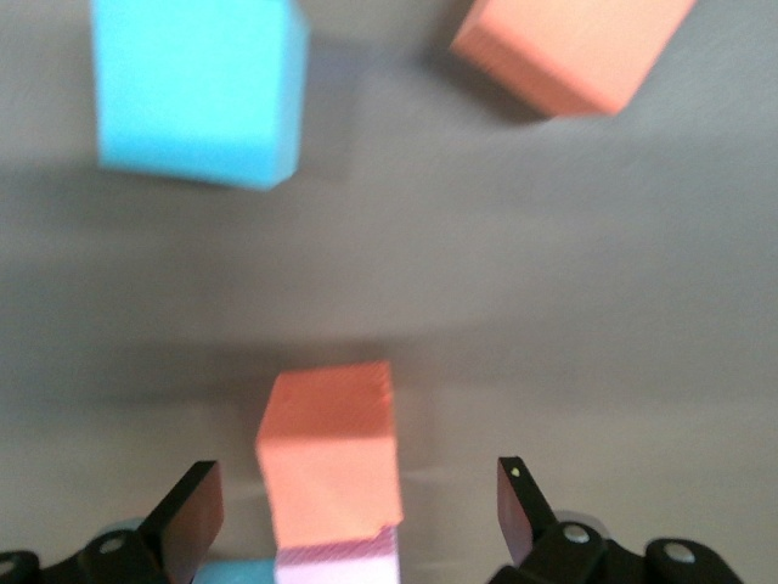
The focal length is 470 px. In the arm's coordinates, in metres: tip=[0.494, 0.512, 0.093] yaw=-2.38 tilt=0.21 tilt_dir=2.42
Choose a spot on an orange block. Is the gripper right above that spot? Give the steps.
Orange block: at (330, 451)
Going straight down, the gripper lands at: (366, 349)
Error right in the picture ≈ -0.014 m
Error up in the picture ≈ -0.019 m
Picture right, in the arm's axes = (cos(yaw), sin(yaw)) = (cos(-2.38), sin(-2.38)) = (-0.724, -0.690)
Picture up, in the arm's axes = (-sin(yaw), cos(yaw)) = (0.690, -0.724)
Move = error right × picture right + error up × picture up = -0.014 × (-0.724, -0.690) + (-0.019) × (0.690, -0.724) = (-0.003, 0.023) m
Target = tip + move = (0.494, 0.512) + (-0.003, 0.023) = (0.491, 0.535) m
Length of the move = √((-0.003)² + 0.023²) = 0.023 m
Lined up (within 0.02 m)? 0.023 ≥ 0.02, so no
